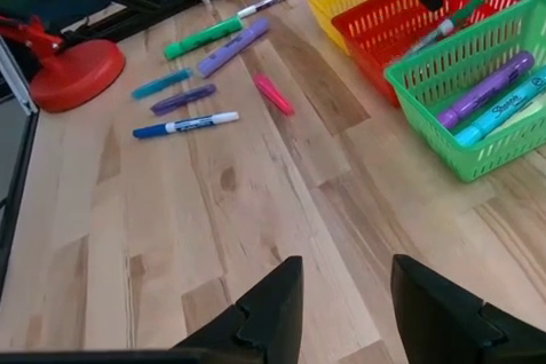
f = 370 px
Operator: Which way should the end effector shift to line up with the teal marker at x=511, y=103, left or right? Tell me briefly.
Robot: Looks like right.
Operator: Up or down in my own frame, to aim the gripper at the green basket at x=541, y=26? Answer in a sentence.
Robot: Move the gripper up.
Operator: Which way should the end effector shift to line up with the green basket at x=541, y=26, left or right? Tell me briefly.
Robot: Looks like right.
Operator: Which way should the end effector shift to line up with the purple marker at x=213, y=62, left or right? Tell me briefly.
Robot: Looks like left.
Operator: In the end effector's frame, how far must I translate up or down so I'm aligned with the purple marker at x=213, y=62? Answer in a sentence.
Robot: Move the gripper 0.061 m up.
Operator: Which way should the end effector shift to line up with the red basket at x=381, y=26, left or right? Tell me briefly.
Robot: Looks like right.
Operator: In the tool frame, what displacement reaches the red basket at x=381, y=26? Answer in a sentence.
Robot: It's 0.060 m right, 0.096 m up and 0.341 m forward in the gripper's frame.
